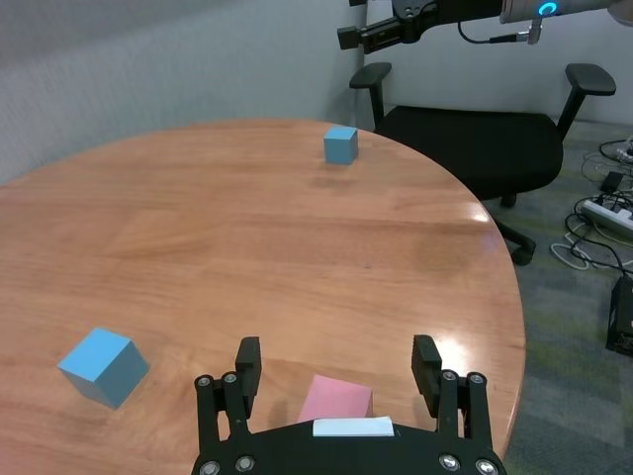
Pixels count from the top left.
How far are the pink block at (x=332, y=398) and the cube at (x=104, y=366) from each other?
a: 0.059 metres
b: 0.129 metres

b

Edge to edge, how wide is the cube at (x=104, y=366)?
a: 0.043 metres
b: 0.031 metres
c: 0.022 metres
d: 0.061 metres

a

